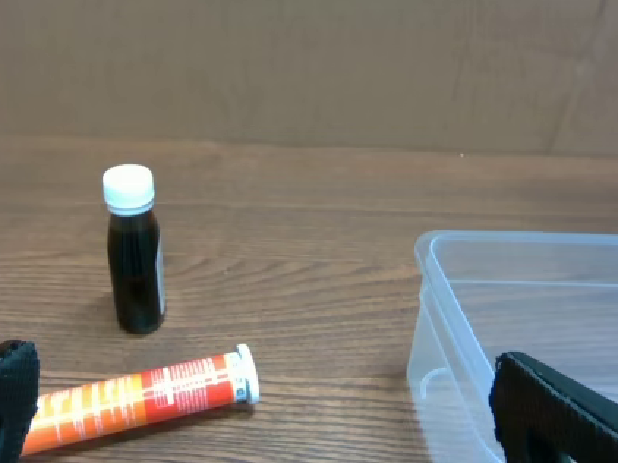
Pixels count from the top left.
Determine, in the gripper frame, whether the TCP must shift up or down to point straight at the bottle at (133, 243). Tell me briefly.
Go down.
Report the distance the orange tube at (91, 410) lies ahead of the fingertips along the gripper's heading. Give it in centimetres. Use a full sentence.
The gripper's remaining advance to be level with the orange tube at (91, 410) is 10.2cm.
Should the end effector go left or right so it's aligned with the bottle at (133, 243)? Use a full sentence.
To center on the bottle at (133, 243), the arm must translate left.
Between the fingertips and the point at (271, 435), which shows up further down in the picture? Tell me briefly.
In the picture, the point at (271, 435) appears further down.
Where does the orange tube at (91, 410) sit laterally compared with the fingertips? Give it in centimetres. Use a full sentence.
The horizontal offset in the image from the tool tip to the orange tube at (91, 410) is 9.0cm to the left.
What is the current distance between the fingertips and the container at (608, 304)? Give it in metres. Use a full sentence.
The straight-line distance between the gripper tips and the container at (608, 304) is 0.294m.
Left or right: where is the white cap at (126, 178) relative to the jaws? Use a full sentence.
With the gripper as reference, the white cap at (126, 178) sits to the left.
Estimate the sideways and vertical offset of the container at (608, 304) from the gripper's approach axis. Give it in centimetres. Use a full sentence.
It's 21.5cm to the right and 11.5cm down in the gripper's frame.
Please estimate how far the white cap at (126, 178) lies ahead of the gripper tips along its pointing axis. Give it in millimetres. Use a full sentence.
The fingertips would draw even with the white cap at (126, 178) after a forward move of 191mm.
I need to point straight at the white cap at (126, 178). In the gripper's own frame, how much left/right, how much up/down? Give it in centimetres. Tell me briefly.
Go 8.2cm to the left and 4.0cm down.
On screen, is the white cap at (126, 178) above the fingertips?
Yes.
